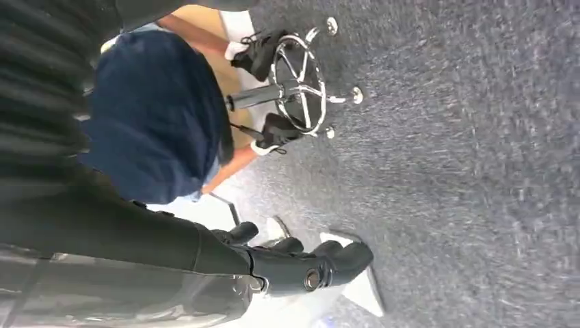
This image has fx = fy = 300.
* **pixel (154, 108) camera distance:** 499 mm.
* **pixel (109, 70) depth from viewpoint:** 492 mm.
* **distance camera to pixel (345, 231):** 851 mm.
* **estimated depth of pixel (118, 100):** 480 mm.
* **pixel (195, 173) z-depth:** 552 mm.
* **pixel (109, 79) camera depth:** 486 mm.
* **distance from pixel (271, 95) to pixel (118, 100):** 319 mm.
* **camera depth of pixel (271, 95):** 687 mm.
